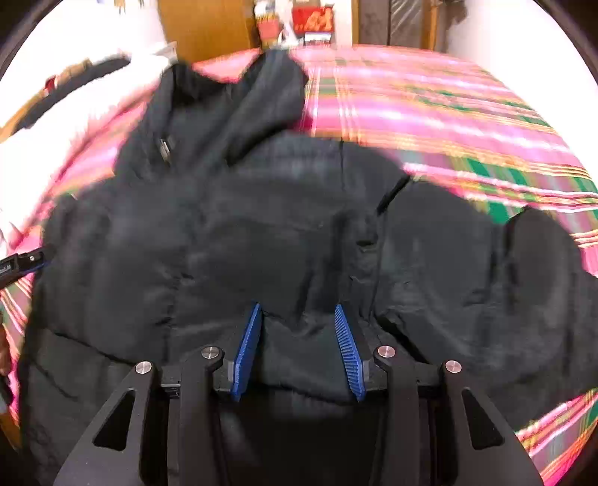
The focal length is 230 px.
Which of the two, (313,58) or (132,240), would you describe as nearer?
(132,240)

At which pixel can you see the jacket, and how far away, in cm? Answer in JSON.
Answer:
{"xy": [261, 224], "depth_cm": 14.2}

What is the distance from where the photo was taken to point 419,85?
0.346 meters

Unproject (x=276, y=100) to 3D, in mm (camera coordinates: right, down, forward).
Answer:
(-18, -133, 171)

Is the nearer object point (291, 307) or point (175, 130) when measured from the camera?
point (291, 307)

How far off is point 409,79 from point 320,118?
32.6cm

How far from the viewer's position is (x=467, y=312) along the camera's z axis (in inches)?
3.63

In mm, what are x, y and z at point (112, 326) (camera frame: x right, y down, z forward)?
(-134, 55, 121)

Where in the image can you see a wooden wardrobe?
(209, 26)

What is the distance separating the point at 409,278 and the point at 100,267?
0.766 feet

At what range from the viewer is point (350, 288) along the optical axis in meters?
0.116

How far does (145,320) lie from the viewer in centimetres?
12.2

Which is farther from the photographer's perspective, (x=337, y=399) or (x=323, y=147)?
(x=323, y=147)

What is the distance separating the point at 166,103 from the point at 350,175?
0.904ft

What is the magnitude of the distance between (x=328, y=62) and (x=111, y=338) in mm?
699

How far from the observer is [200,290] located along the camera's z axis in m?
0.129

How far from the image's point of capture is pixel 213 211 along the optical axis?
6.02 inches

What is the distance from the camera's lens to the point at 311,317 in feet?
0.372

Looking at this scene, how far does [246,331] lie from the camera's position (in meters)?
0.090
